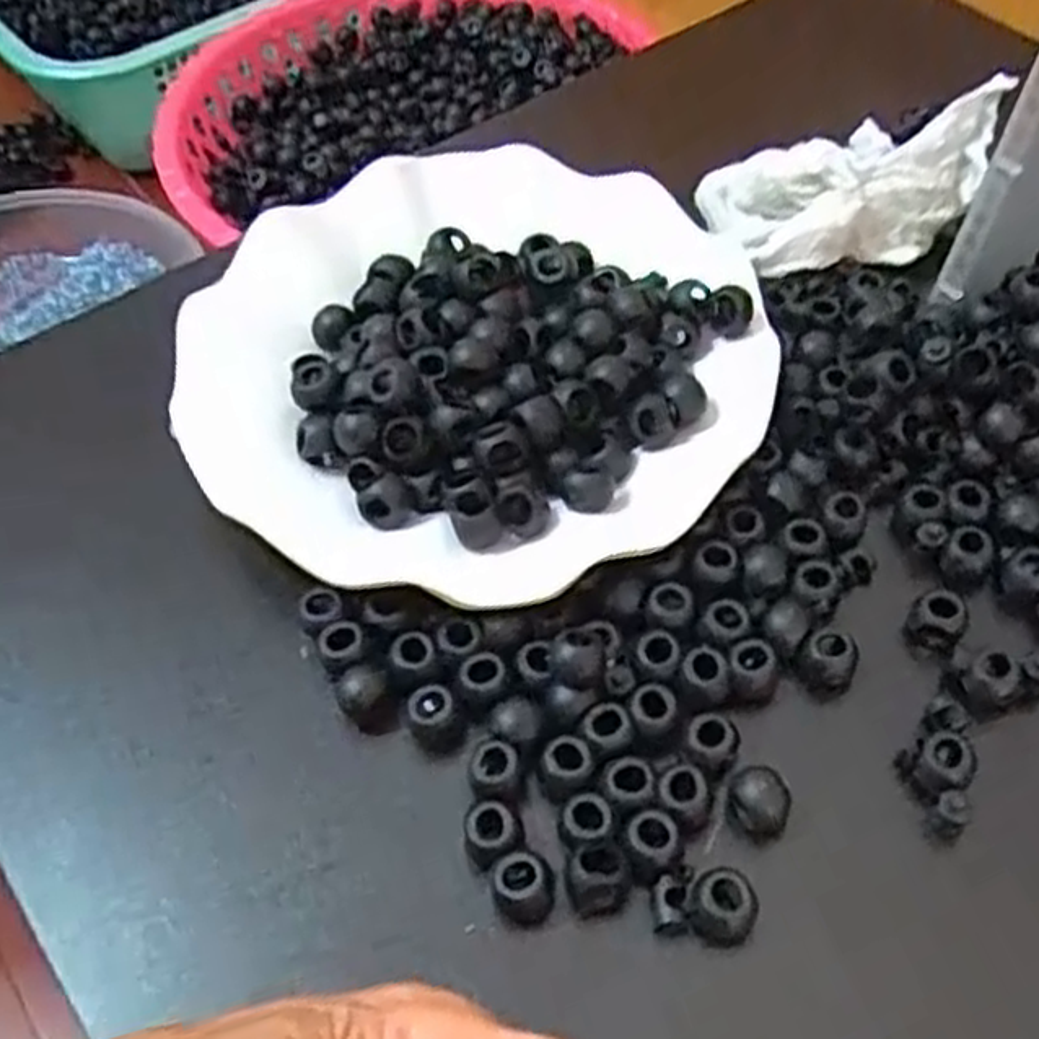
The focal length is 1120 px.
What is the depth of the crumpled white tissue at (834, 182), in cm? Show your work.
Edge pixels: (694, 191), (1015, 85)
Physical size ≈ 11.7 cm
Apparent size = √((1015 − 694)² + (191 − 85)²) = 338 px
Depth = focal length × physical size ÷ apparent size = 1120 × 11.7 ÷ 338 = 38.8 cm
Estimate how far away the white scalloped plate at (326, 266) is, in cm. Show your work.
Edge pixels: (173, 375), (780, 375)
Physical size ≈ 19.0 cm
Apparent size = 780 − 173 = 607 px
Depth = focal length × physical size ÷ apparent size = 1120 × 19.0 ÷ 607 = 35.1 cm
